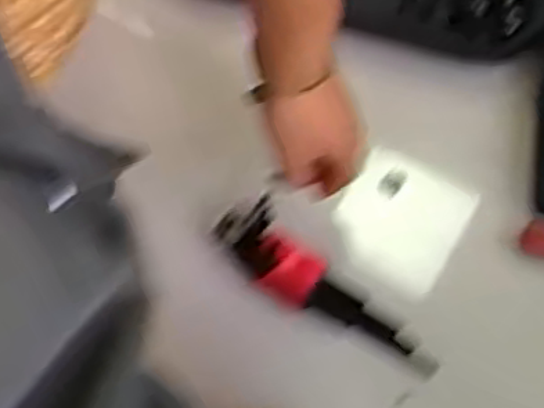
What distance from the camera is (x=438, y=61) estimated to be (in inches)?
27.11

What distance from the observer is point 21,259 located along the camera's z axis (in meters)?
0.196

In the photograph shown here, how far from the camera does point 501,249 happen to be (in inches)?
26.82

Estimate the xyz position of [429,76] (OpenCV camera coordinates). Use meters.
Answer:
(0.128, -0.103, 0.694)

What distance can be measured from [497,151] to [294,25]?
0.900 feet

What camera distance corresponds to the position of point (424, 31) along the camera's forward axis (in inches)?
27.76

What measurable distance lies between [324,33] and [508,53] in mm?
266

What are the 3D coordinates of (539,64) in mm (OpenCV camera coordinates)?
(206, -108, 654)

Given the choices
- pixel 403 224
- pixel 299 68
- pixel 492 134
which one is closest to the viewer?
pixel 299 68

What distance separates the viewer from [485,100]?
26.24 inches

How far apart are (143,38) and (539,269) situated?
0.414 meters

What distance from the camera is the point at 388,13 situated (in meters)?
0.725

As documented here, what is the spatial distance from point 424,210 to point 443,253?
0.129 feet

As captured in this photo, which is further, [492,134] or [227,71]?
[227,71]

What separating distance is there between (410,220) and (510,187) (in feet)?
0.316

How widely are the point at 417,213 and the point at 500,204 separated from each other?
76 mm

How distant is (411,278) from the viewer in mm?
736

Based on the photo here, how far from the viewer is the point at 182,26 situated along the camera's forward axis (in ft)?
2.585

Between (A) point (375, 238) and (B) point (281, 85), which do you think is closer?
(B) point (281, 85)

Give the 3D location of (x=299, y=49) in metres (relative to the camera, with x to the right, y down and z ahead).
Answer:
(0.015, -0.084, 0.463)

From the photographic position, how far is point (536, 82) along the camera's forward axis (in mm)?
654

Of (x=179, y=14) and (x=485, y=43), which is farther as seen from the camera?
(x=179, y=14)

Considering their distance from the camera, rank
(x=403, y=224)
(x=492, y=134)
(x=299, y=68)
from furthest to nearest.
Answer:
1. (x=403, y=224)
2. (x=492, y=134)
3. (x=299, y=68)
